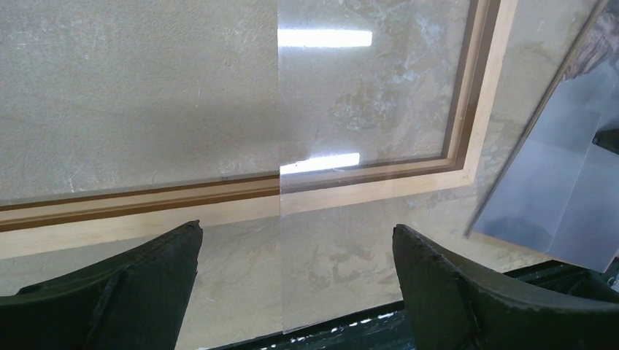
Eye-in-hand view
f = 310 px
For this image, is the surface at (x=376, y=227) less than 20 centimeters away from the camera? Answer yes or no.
No
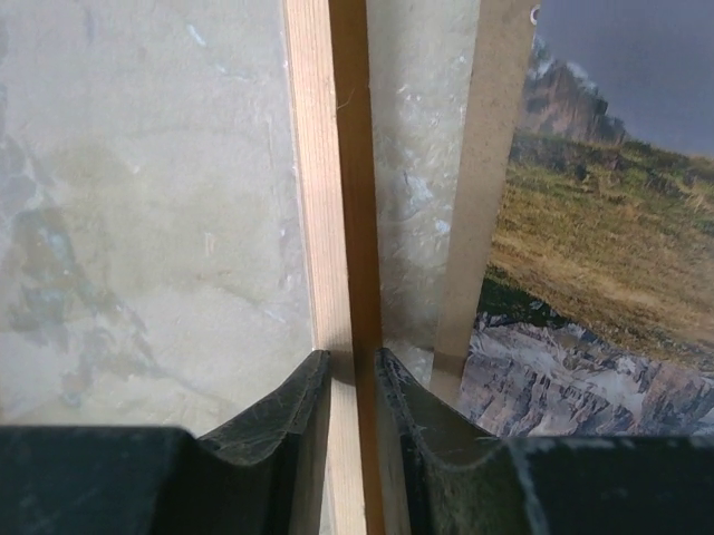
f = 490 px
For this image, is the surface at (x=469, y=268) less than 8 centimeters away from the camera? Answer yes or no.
No
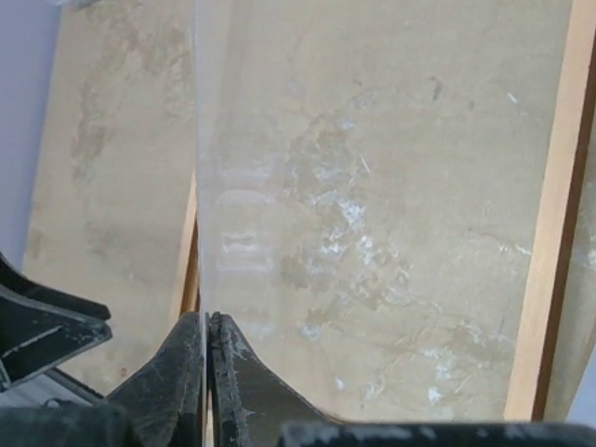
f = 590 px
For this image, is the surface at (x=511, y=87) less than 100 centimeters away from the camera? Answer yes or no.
Yes
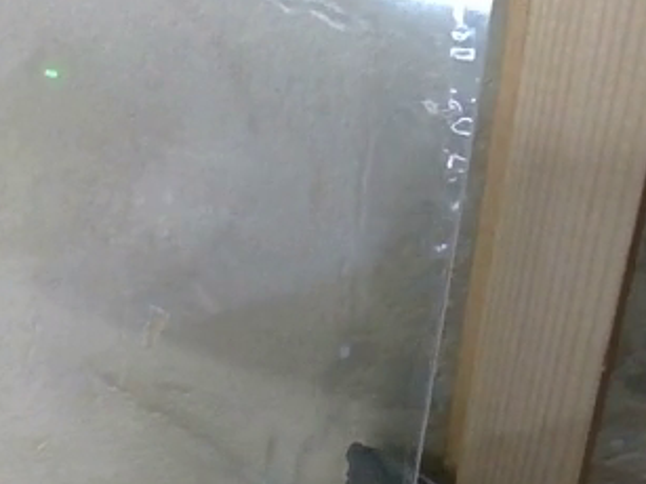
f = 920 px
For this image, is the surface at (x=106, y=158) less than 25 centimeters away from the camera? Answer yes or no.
Yes
